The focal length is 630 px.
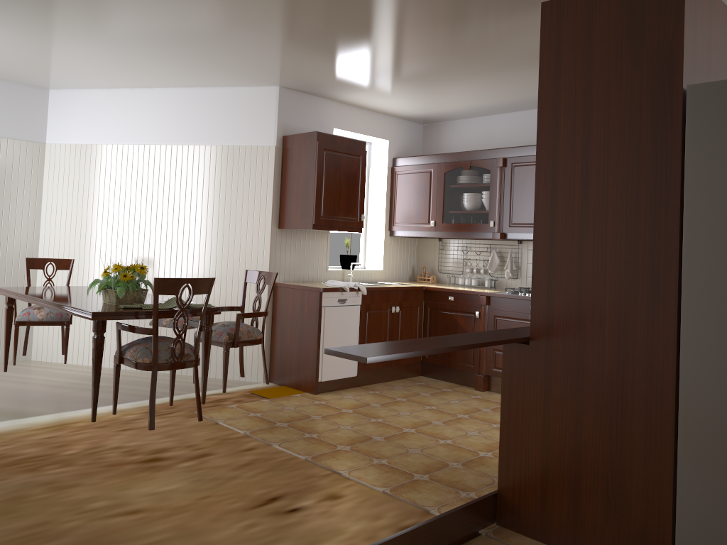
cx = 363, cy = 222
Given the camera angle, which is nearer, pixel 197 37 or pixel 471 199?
pixel 197 37

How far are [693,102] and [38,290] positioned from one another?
153 inches

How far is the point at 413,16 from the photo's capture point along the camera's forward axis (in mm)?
3533

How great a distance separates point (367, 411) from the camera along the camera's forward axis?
4.35 m

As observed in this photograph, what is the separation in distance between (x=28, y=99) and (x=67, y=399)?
2.81 meters

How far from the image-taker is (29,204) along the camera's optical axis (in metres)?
5.59

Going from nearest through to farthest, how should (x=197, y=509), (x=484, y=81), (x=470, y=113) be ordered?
(x=197, y=509)
(x=484, y=81)
(x=470, y=113)

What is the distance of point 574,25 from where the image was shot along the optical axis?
8.23 ft

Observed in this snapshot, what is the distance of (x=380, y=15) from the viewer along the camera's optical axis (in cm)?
354

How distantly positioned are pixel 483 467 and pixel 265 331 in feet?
7.71

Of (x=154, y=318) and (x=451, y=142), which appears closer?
(x=154, y=318)

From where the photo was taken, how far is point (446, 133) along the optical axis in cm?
633

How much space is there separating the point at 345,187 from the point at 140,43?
1.87 m

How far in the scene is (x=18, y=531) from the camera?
2.39 metres

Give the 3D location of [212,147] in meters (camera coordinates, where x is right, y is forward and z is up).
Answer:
(-1.28, 5.32, 0.64)

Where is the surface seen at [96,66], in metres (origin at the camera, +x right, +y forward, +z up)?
(-2.08, 4.87, 1.21)

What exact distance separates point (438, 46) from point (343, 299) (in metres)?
2.06

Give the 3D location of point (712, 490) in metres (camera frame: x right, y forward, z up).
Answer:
(1.15, 2.06, -0.88)

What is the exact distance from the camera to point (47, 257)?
5.62 m

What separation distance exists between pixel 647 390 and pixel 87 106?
5130 millimetres

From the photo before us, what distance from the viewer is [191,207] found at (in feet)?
17.5

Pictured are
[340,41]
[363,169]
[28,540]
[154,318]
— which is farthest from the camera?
[363,169]

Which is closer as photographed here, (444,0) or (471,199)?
(444,0)
